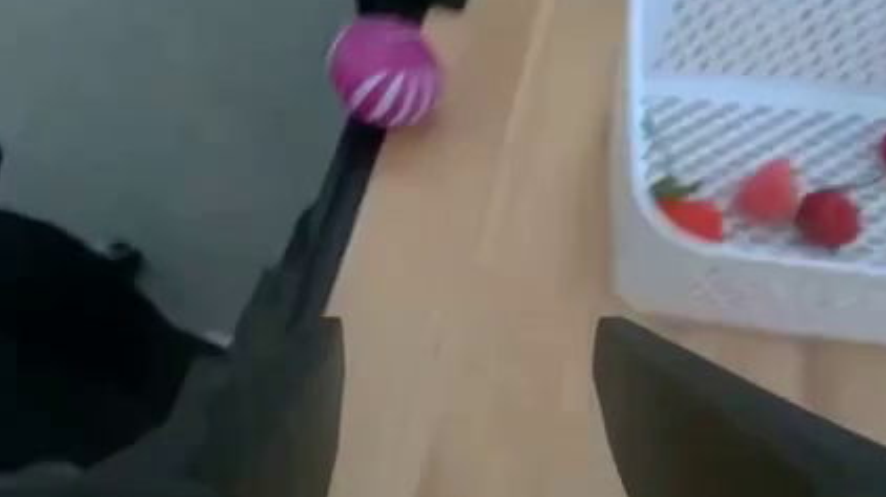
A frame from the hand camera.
<question>fingertips to the magenta ball under 16 cm?</question>
<answer>No.</answer>
<question>fingertips to the strawberry at [828, 210] under 50 cm?</question>
<answer>Yes.</answer>
